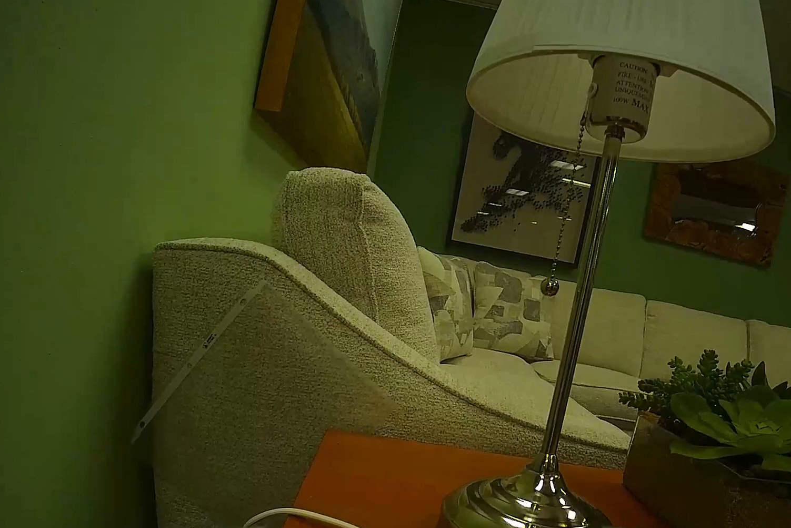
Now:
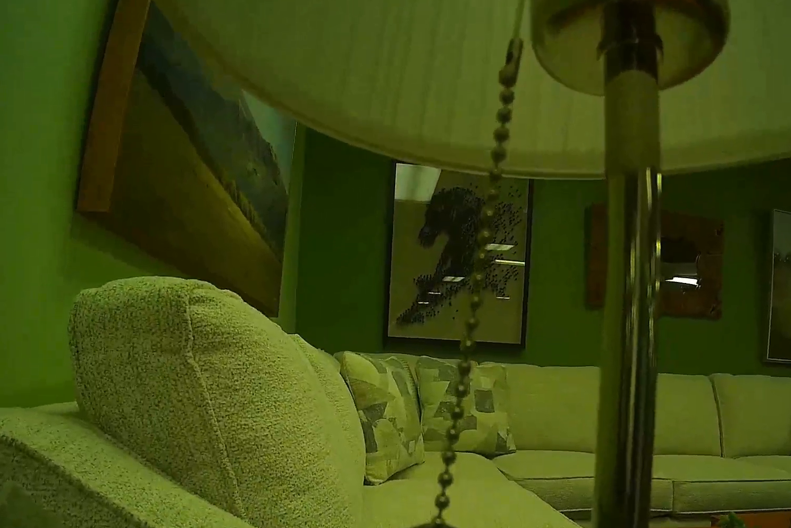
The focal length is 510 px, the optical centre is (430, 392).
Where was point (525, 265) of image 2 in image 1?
[590, 186]
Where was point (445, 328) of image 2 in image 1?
[505, 239]
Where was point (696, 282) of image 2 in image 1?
[752, 229]
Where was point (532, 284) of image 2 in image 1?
[594, 206]
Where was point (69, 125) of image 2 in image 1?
[256, 41]
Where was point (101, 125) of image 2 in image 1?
[278, 42]
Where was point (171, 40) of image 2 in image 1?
out of view
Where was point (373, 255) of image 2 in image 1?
[448, 160]
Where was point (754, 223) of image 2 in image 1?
out of view
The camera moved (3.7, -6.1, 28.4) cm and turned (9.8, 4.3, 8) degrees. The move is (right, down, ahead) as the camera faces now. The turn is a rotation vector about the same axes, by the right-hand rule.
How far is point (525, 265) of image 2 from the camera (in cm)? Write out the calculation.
In image 1: (590, 186)
Lens distortion: small
Corrected for the turn = (590, 186) rotated by (-9.8, -4.3, -8) degrees = (520, 268)
Disparity in x = 520 - 525 = -5 px, too small to triangulate
Estimated depth ≈ 276.2 cm
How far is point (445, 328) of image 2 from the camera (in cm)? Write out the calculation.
In image 1: (505, 239)
Lens distortion: small
Corrected for the turn = (505, 239) rotated by (-9.8, -4.3, -8) degrees = (449, 325)
Disparity in x = 449 - 445 = 4 px, too small to triangulate
Estimated depth ≈ 272.4 cm
